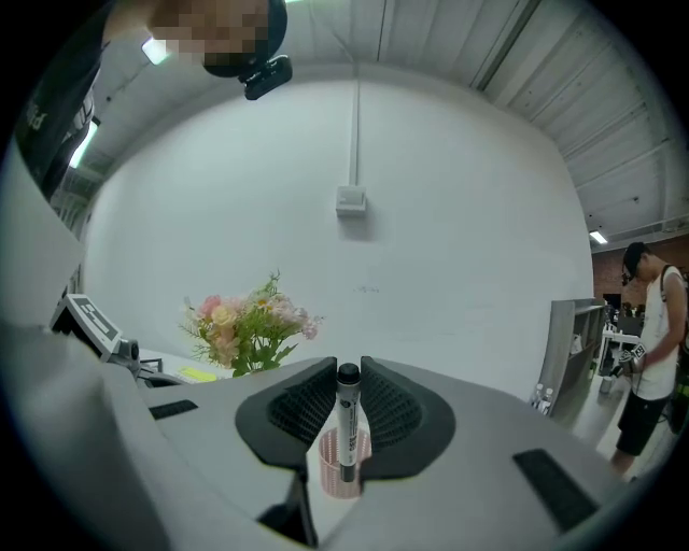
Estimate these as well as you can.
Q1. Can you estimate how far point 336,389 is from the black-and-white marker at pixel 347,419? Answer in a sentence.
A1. The distance is about 3.3 cm.

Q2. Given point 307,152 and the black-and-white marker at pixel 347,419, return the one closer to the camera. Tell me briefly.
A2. The black-and-white marker at pixel 347,419, I think.

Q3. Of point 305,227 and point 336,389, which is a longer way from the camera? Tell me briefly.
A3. Probably point 305,227.

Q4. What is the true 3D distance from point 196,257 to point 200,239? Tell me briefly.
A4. About 7.2 cm.

